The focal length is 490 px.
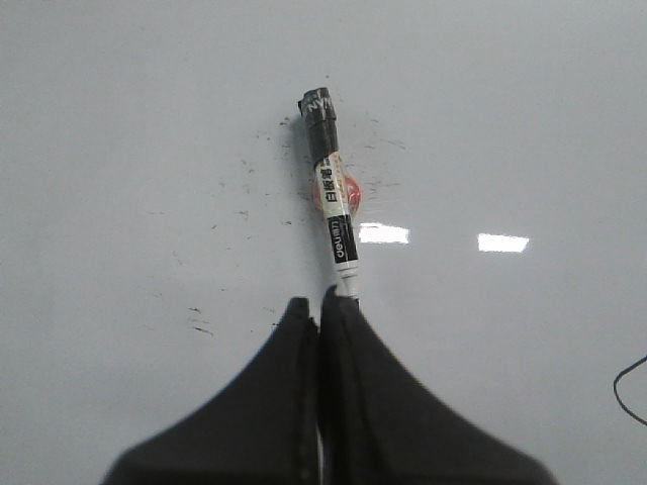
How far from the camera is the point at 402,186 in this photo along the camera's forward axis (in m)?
0.327

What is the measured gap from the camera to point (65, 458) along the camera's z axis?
1.032 ft

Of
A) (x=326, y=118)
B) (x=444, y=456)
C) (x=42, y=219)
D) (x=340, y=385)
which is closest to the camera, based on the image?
(x=444, y=456)

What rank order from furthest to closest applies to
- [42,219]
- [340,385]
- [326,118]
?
[42,219]
[326,118]
[340,385]

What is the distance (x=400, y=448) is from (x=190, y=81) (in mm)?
312

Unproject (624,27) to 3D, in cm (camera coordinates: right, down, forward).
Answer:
(20.1, -12.9, 33.5)

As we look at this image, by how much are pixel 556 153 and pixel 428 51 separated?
10.8 centimetres

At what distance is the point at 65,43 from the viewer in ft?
1.091

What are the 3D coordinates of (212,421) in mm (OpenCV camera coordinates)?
(-15, 27, 66)

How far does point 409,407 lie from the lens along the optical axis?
0.073 m

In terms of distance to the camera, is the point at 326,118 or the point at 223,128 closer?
the point at 326,118

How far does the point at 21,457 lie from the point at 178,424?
329mm

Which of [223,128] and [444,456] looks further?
[223,128]

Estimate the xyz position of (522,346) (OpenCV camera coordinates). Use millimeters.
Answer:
(125, 80, 316)

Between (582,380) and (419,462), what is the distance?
30.6 centimetres

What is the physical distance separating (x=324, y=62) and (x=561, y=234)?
192 millimetres

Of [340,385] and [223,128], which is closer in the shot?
[340,385]

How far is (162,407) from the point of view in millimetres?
316

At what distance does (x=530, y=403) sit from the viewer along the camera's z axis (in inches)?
12.32

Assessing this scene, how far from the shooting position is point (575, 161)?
0.327 m

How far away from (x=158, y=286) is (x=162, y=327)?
26mm

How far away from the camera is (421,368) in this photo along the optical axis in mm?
316

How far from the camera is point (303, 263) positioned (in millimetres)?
322
